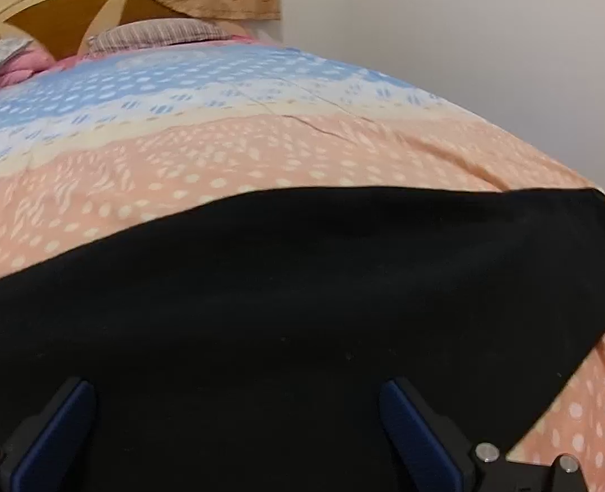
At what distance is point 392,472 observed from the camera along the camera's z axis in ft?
0.268

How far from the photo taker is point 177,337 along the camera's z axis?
0.104 meters

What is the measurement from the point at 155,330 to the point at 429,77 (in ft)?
5.394

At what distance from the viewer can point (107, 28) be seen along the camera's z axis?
117.5cm

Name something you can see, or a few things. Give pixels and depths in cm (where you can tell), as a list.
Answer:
- black pants (245, 303): 11.9 cm
- headboard (49, 6)

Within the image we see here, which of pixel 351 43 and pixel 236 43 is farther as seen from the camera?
pixel 351 43

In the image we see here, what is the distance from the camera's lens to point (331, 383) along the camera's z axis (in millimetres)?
104

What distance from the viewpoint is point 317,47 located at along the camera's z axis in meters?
1.795

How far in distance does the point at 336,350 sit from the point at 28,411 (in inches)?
4.31

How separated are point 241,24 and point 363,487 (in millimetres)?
1919

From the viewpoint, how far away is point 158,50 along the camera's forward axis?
98.9 cm

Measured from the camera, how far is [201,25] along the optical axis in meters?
1.245

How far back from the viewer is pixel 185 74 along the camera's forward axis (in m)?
0.601

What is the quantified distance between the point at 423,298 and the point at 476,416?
0.169 ft

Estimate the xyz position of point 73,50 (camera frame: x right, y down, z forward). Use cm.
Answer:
(-97.8, -95.0, 113.9)

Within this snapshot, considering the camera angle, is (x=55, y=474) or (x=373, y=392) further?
(x=373, y=392)

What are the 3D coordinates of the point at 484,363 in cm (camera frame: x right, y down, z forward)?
(7.5, 4.3, 11.9)

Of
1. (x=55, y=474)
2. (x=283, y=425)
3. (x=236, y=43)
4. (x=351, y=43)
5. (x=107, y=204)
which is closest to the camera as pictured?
(x=55, y=474)
